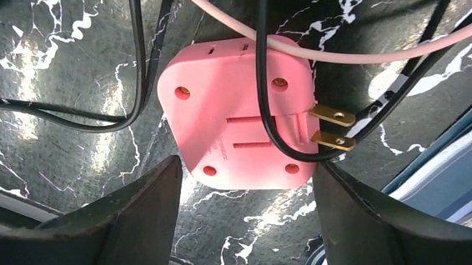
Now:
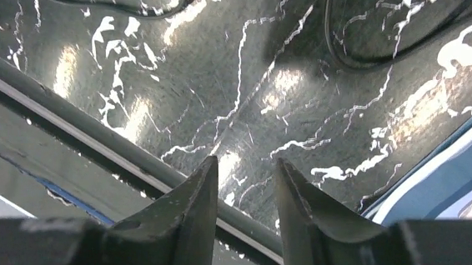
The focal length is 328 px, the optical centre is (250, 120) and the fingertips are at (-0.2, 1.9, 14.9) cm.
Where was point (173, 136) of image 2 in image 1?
[78, 194]
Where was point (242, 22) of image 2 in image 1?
[112, 68]
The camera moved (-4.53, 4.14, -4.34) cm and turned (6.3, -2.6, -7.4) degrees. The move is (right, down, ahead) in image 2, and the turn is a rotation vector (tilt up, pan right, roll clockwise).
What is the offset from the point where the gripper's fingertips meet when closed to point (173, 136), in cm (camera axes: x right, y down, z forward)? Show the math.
Match in image 1: (78, 194)
Lens distortion: small
With the camera's turn undone = (78, 194) rotated by (-6.3, 2.6, 7.4) degrees = (82, 208)
Shift in x = 82 - 173 = -91 px
Pixels from centre = 82 - 250 = -168 px
Depth = (focal length · move right - pixels from centre · move ahead) / shift = (328 · (-4.53) - (-168) · (-4.34)) / (-91) = (-1485.84 - 729.12) / (-91) = -2214.96 / (-91) = 24.3 cm
Right of the camera = (x - centre x) · depth / focal length = (173 - 250) · 24.3 / 328 = -5.7 cm
Down from the camera = (y - centre y) · depth / focal length = (136 - 120) · 24.3 / 328 = 1.2 cm
Offset = (right, down, depth) - fingertips = (-5.7, 1.2, 24.3) - (-0.2, 1.9, 14.9) = (-5.5, -0.7, 9.4) cm
If I closed now, would that point be between the fingertips? no
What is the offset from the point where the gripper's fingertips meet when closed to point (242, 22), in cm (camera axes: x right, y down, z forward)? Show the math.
Match in image 1: (112, 68)
Lens distortion: small
With the camera's turn undone = (112, 68) rotated by (-6.3, 2.6, 7.4) degrees = (136, 89)
Shift in x = 136 - 242 = -106 px
Pixels from centre = 136 - 250 = -114 px
Depth = (focal length · move right - pixels from centre · move ahead) / shift = (328 · (-4.53) - (-114) · (-4.34)) / (-106) = (-1485.84 - 494.76) / (-106) = -1980.6 / (-106) = 18.7 cm
Right of the camera = (x - centre x) · depth / focal length = (242 - 250) · 18.7 / 328 = -0.5 cm
Down from the camera = (y - centre y) · depth / focal length = (22 - 120) · 18.7 / 328 = -5.6 cm
Offset = (right, down, depth) - fingertips = (-0.5, -5.6, 18.7) - (-0.2, 1.9, 14.9) = (-0.3, -7.5, 3.8) cm
If I closed now, would that point be between the fingertips? no
